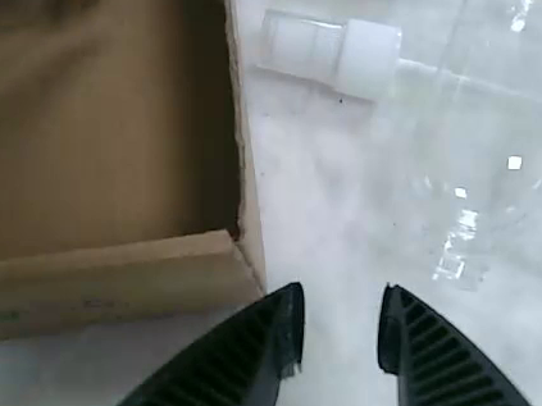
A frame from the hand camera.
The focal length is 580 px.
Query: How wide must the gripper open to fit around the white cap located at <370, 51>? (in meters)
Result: 0.017
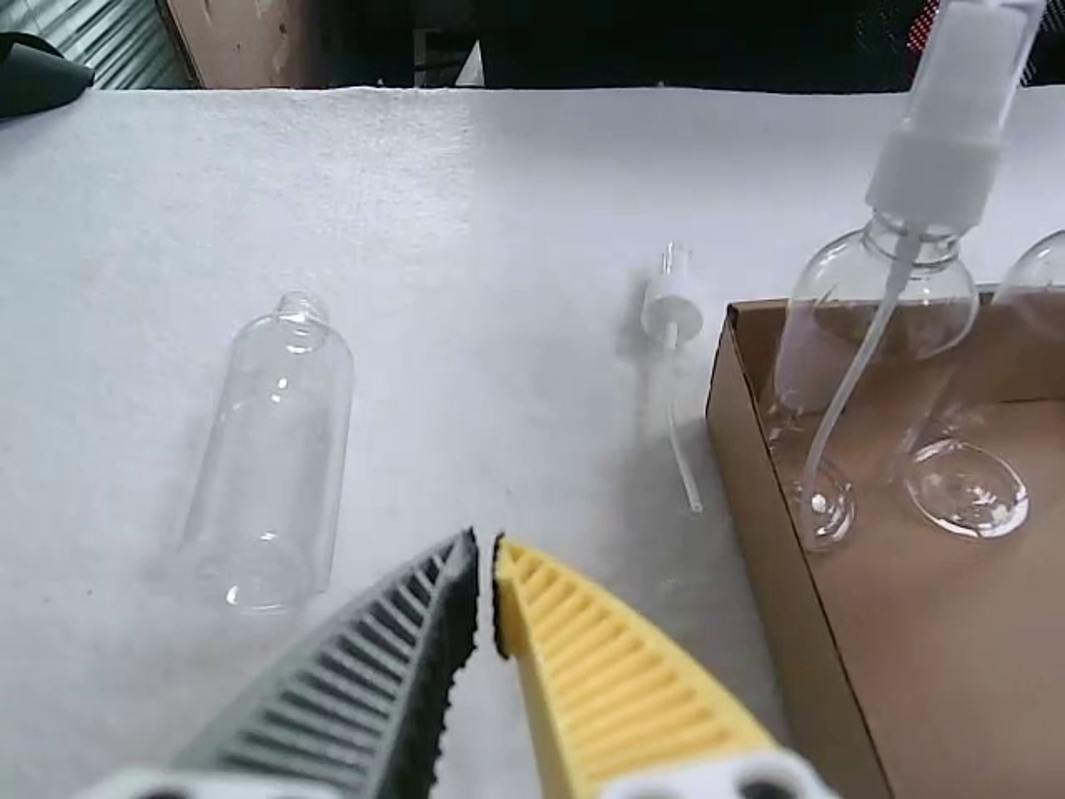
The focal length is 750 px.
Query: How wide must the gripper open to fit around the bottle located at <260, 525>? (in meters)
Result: 0.049
